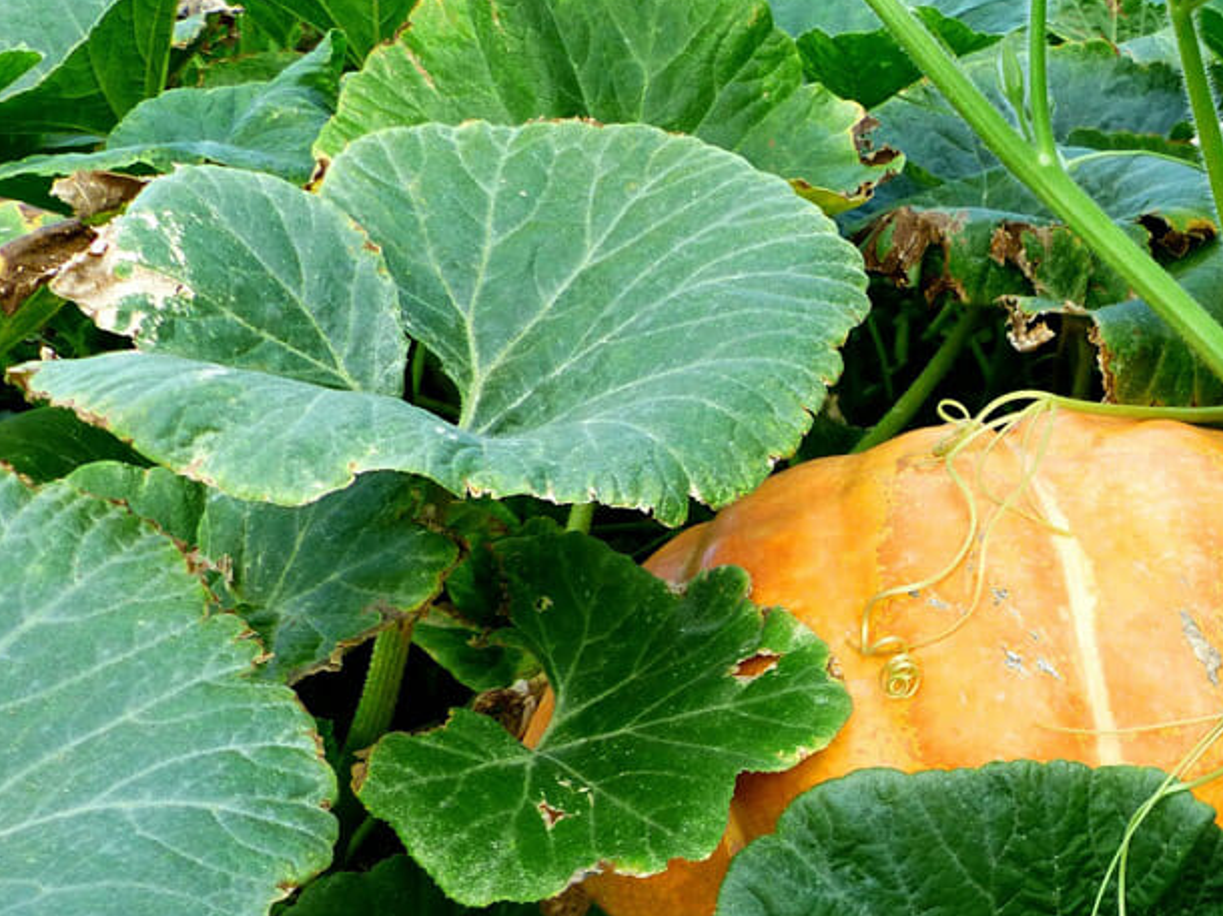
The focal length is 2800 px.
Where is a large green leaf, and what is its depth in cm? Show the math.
Pixel: (498, 291)
Endpoints: (23, 369), (865, 303)
Size in pixels = √((865 - 23)² + (369 - 303)²) = 845 px
Actual size ≈ 27.1 cm
Depth = focal length · actual size / size in pixels = 2800 · 27.1 / 845 = 89.8 cm
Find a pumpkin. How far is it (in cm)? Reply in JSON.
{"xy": [1099, 666], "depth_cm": 94.0}
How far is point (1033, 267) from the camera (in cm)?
106.0
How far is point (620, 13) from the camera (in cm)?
106.8
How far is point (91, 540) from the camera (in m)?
0.859
